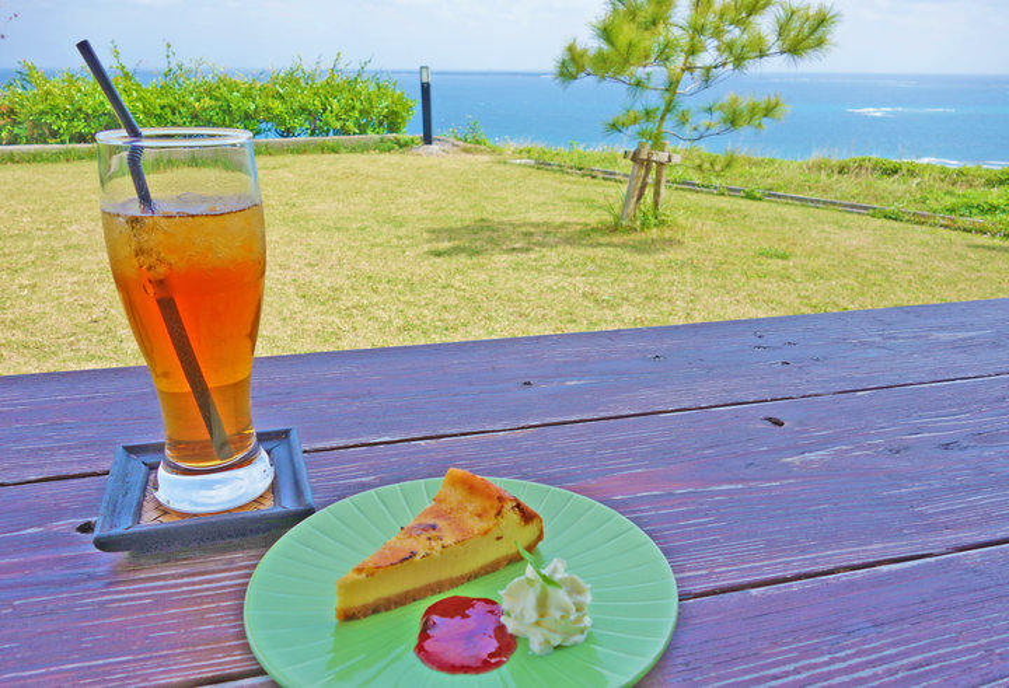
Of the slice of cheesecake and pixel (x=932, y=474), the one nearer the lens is the slice of cheesecake.
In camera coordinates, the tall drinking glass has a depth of 46.1 cm.
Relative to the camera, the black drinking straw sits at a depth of 45.9 cm.
